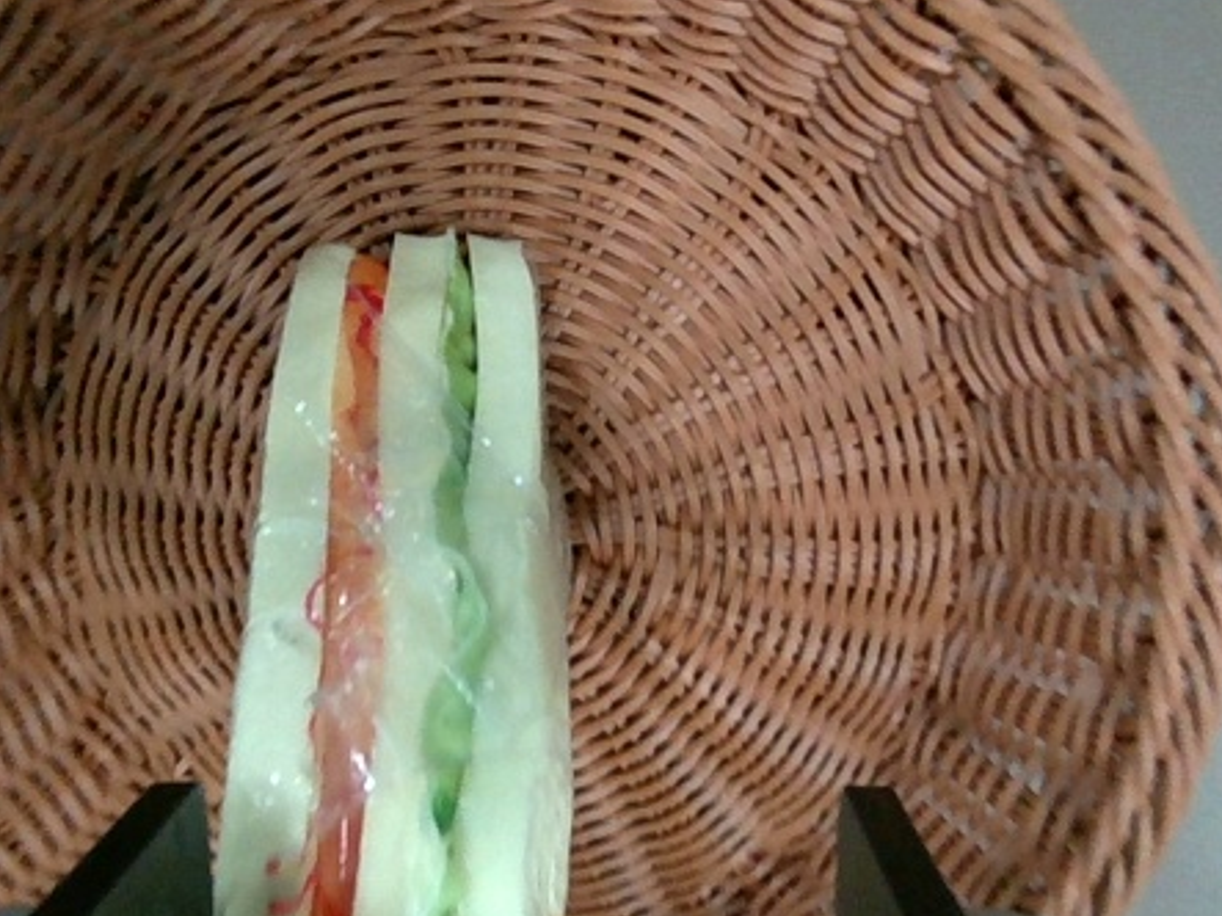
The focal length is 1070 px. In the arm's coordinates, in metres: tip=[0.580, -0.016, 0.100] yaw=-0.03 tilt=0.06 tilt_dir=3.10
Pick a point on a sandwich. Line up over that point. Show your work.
Sandwich: pixel (395, 691)
Spot straight below the gripper: (532, 801)
Offset right in the picture ≈ -0.021 m
Offset up in the picture ≈ 0.016 m
Picture right, in the arm's axes = (cos(yaw), sin(yaw)) = (cos(-0.03), sin(-0.03)) = (1.000, -0.030)
Picture up, in the arm's axes = (-sin(yaw), cos(yaw)) = (0.030, 1.000)
Move = offset right × picture right + offset up × picture up = -0.021 × (1.000, -0.030) + 0.016 × (0.030, 1.000) = (-0.021, 0.017) m
Target = tip + move = (0.580, -0.016) + (-0.021, 0.017) = (0.559, 0.001) m
Distance to move = √((-0.021)² + 0.017²) = 0.027 m
Lined up already (within 0.02 m)? 0.027 ≥ 0.02, so no
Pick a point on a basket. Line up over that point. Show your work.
Basket: pixel (908, 337)
Spot straight below the gripper: (532, 801)
Offset right in the picture ≈ 0.073 m
Offset up in the picture ≈ 0.065 m
Picture right, in the arm's axes = (cos(yaw), sin(yaw)) = (cos(-0.03), sin(-0.03)) = (1.000, -0.030)
Picture up, in the arm's axes = (-sin(yaw), cos(yaw)) = (0.030, 1.000)
Move = offset right × picture right + offset up × picture up = 0.073 × (1.000, -0.030) + 0.065 × (0.030, 1.000) = (0.075, 0.063) m
Target = tip + move = (0.580, -0.016) + (0.075, 0.063) = (0.655, 0.047) m
Distance to move = √(0.075² + 0.063²) = 0.098 m
Lined up already (within 0.02 m)? 0.098 ≥ 0.02, so no
